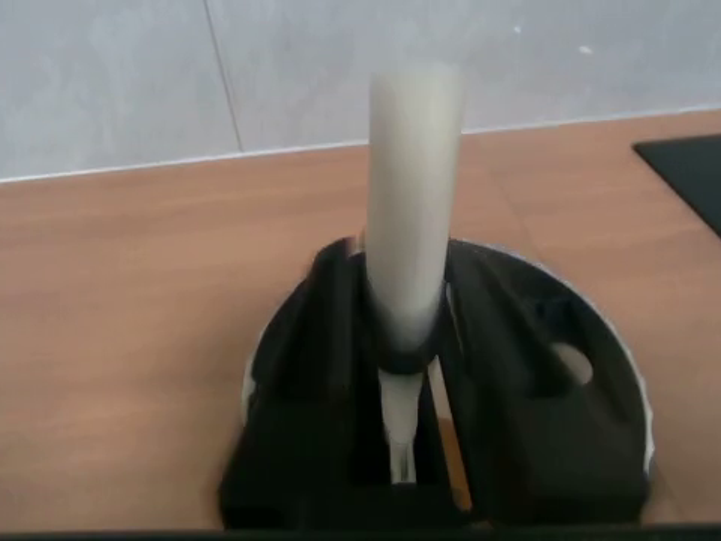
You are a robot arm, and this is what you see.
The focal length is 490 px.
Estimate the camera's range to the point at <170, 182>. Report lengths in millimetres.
595 mm
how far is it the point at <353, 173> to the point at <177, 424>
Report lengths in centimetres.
36.0 cm
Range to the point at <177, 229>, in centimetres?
53.3 cm
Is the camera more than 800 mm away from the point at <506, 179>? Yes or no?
no
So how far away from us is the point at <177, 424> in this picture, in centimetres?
36.9 cm
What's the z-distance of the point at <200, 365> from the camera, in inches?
16.0 in
